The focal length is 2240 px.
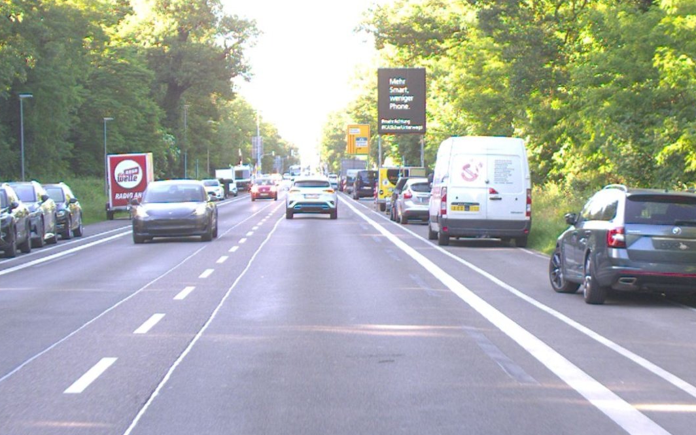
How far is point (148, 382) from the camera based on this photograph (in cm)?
1608

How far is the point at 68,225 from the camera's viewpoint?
52562mm

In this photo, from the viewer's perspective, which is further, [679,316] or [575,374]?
[679,316]

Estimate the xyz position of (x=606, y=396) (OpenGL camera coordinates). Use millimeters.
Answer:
(1782, -1225, -15457)

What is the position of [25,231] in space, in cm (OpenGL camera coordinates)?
(-648, -28, -4500)

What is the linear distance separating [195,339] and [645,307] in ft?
24.5

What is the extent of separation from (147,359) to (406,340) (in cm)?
311

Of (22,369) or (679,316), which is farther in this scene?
(679,316)

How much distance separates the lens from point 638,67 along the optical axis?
207ft

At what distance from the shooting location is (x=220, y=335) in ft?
67.8

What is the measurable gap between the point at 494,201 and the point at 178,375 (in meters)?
32.7

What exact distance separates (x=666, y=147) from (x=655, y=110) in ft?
4.71

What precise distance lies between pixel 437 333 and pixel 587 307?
492 cm

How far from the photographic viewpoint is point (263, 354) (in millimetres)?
18789

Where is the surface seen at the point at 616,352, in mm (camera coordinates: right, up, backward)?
(2317, -1152, -19334)

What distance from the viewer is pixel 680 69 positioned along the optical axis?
220 feet

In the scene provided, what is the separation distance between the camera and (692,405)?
14.9 meters

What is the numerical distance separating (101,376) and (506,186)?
3284 centimetres

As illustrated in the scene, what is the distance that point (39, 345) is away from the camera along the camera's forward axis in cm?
1992

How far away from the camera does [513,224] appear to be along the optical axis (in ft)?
161
